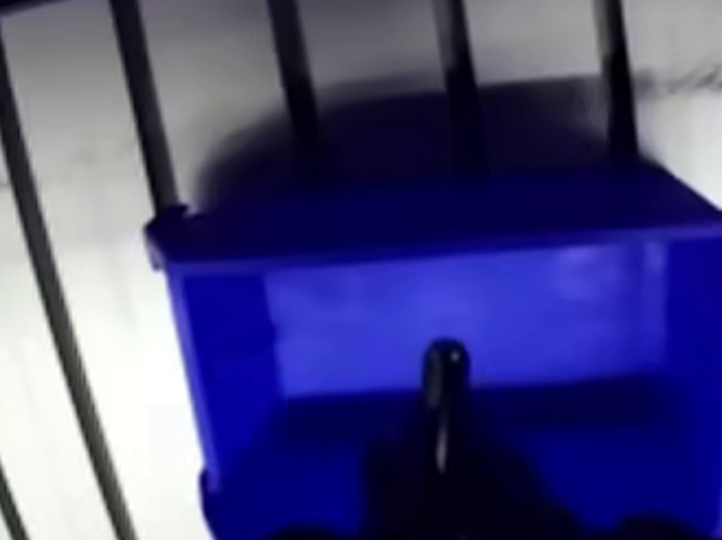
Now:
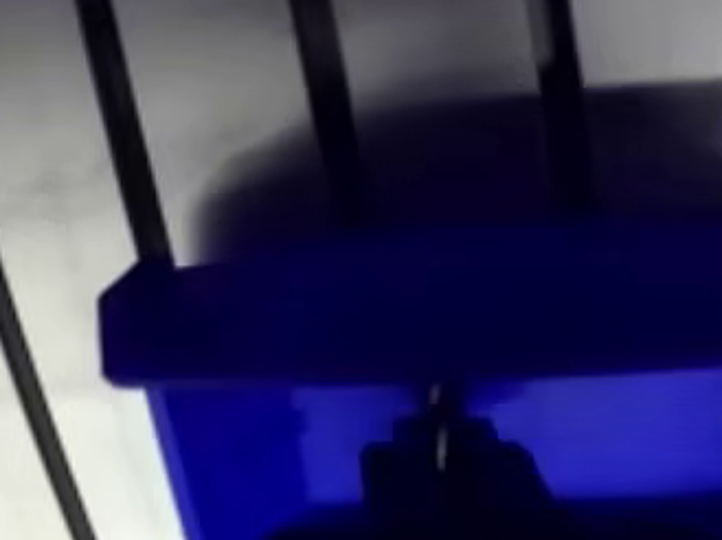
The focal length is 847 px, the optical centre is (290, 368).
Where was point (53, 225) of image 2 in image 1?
[88, 186]
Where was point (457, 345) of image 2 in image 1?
[396, 235]
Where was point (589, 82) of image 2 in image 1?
[481, 81]
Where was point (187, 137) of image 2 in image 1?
[195, 120]
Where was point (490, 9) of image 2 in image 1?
[412, 31]
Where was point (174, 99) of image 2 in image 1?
[186, 93]
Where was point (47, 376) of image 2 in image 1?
[74, 306]
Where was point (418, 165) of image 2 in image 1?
[360, 140]
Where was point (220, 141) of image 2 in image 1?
[219, 123]
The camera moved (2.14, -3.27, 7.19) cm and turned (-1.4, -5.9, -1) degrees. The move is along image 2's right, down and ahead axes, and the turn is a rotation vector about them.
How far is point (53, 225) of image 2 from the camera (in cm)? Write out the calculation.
Same point in image 1: (88, 186)
Lens distortion: too large to triangulate
Depth by eye ≈ 20.6 cm
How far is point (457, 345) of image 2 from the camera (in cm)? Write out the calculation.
Same point in image 1: (396, 235)
Lens distortion: small
Corrected for the turn = (396, 235) rotated by (1.4, 5.9, 1) degrees = (489, 214)
Shift in y = 214 - 345 = -131 px
Pixels from centre = 214 - 368 = -154 px
Depth = (focal length * move down - pixels from centre * move ahead) / shift = (847 * (-3.27) - (-154) * 7.19) / (-131) = (-2769.69 - (-1107.26)) / (-131) = -1662.43 / (-131) = 12.7 cm
